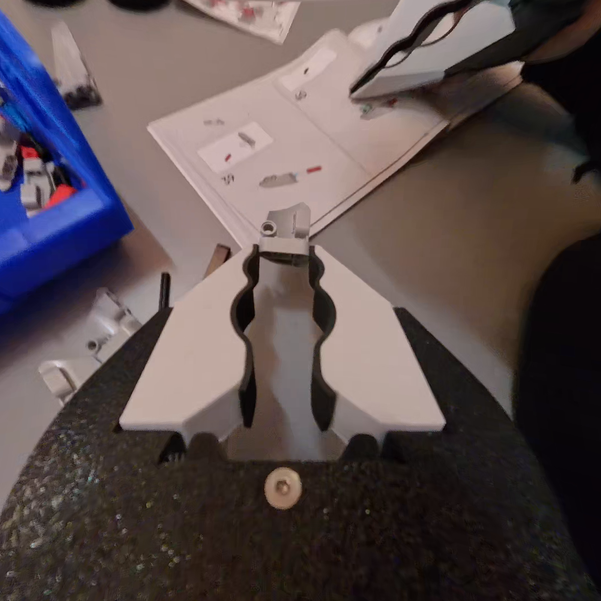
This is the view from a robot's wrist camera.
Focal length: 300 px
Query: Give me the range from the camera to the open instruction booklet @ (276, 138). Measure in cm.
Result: 21.5cm
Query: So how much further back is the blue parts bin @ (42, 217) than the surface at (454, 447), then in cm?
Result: 5.7cm
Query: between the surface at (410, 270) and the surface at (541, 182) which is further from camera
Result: the surface at (541, 182)
